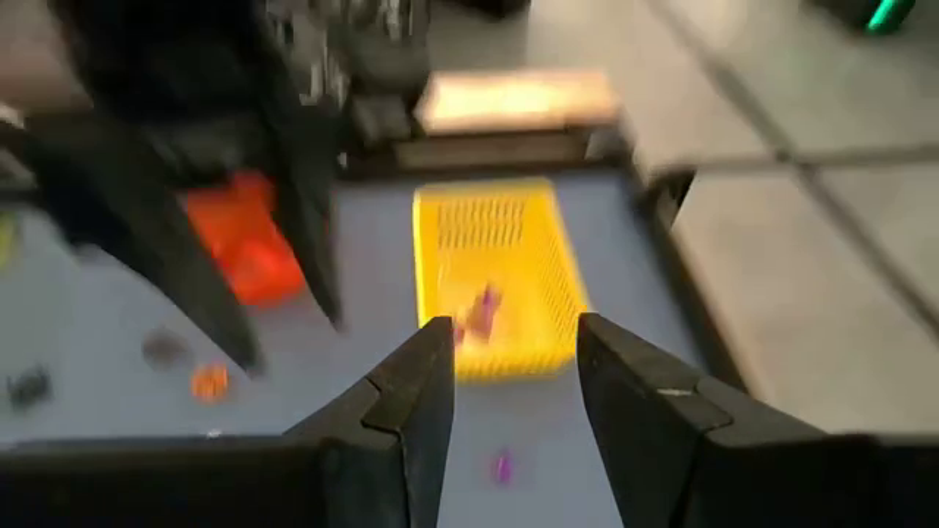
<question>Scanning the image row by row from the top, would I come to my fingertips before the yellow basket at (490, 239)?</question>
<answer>no</answer>
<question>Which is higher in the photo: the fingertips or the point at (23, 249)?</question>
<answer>the point at (23, 249)</answer>
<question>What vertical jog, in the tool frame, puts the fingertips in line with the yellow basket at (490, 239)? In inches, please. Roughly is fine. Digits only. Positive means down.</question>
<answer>3</answer>
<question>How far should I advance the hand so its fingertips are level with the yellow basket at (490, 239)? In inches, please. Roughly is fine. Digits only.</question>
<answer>12</answer>
